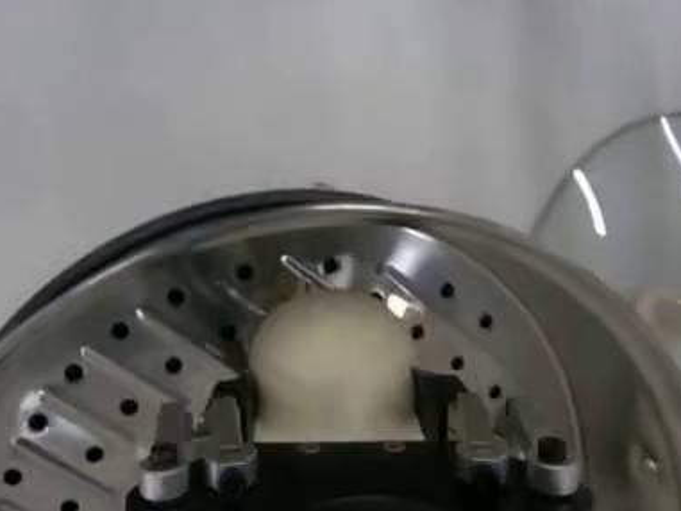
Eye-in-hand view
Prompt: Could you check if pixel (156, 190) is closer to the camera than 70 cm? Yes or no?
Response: yes

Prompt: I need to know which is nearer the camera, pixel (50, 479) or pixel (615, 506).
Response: pixel (50, 479)

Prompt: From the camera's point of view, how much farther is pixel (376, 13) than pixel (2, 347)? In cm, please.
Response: 24.1 cm

